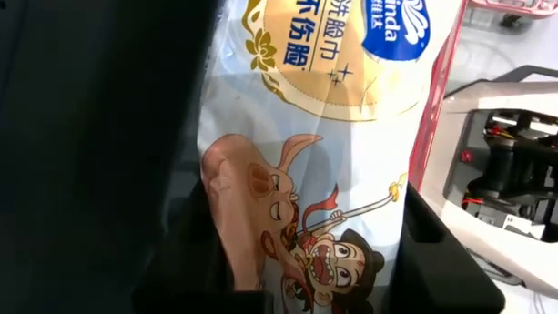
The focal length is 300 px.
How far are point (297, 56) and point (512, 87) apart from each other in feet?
3.410

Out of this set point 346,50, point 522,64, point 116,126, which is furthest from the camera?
point 522,64

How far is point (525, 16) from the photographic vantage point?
1013 millimetres

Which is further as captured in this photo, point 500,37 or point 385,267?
point 500,37

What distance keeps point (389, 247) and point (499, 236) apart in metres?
0.963

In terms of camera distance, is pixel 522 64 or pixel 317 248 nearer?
pixel 317 248

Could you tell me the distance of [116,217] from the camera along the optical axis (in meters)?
0.215

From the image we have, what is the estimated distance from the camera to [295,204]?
7.8 centimetres

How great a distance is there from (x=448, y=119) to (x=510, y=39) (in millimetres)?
469

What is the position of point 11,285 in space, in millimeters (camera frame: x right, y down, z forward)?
(-205, 98, 222)

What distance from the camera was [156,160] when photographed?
216 mm

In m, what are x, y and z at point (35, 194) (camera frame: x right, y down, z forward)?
(-0.187, 0.029, 0.224)

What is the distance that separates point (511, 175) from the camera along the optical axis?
82.8 cm

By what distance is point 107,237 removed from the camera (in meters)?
0.214

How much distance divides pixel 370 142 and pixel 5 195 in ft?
0.924

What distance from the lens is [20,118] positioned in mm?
224

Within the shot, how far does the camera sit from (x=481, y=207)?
0.851 metres

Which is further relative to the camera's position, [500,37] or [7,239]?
[500,37]

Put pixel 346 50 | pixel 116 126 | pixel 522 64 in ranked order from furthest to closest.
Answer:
pixel 522 64 > pixel 116 126 > pixel 346 50

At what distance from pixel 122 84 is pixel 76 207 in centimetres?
9.9

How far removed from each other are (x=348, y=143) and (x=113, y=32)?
8.84 inches

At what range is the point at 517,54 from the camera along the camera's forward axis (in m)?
1.037

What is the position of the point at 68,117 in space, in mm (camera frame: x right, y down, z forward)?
(-160, -30, 224)
